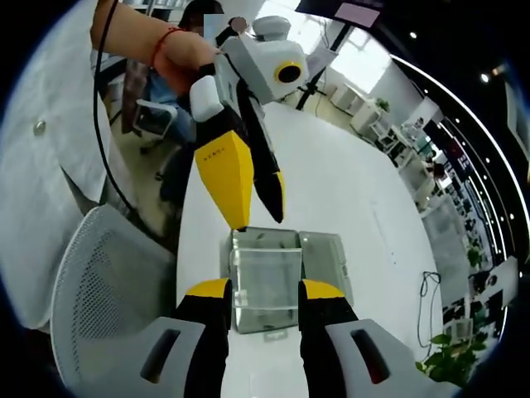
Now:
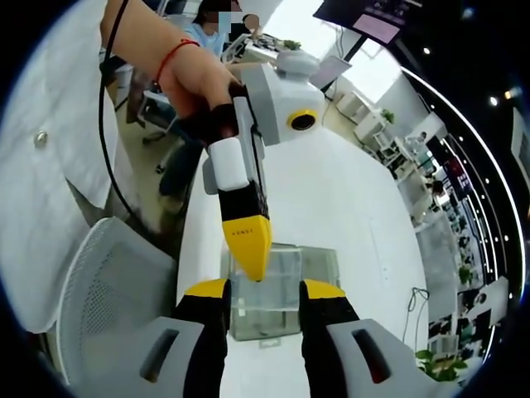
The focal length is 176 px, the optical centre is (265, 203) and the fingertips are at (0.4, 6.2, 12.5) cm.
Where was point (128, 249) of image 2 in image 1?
[122, 237]
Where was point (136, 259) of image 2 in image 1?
[130, 249]
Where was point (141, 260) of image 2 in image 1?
[135, 250]
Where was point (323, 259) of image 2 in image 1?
[327, 245]
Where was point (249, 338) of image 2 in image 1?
[253, 331]
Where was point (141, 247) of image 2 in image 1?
[135, 236]
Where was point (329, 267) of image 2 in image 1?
[333, 253]
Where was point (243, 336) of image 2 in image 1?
[247, 328]
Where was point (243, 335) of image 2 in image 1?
[247, 327]
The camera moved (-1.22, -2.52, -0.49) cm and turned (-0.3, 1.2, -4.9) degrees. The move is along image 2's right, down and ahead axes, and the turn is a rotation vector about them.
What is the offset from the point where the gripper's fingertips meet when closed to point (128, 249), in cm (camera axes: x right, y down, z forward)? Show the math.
Match in image 1: (122, 237)
Lens distortion: too large to triangulate
Depth by eye ≈ 13.5 cm
Right of the camera ≈ -14.0 cm
Down from the camera ≈ 4.7 cm
Offset = (right, down, depth) − fingertips = (-14.0, 4.7, 13.5) − (0.4, 6.2, 12.5) = (-14.4, -1.5, 1.0) cm
Between the fingers? no
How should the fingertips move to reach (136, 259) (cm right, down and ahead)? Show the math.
Match in image 1: (130, 249)
Lens distortion: too large to triangulate
Depth by eye ≈ 14.7 cm
Right of the camera ≈ -14.2 cm
Down from the camera ≈ 6.2 cm
Offset = (right, down, depth) − fingertips = (-14.2, 6.2, 14.7) − (0.4, 6.2, 12.5) = (-14.6, 0.0, 2.2) cm
Between the fingers? no
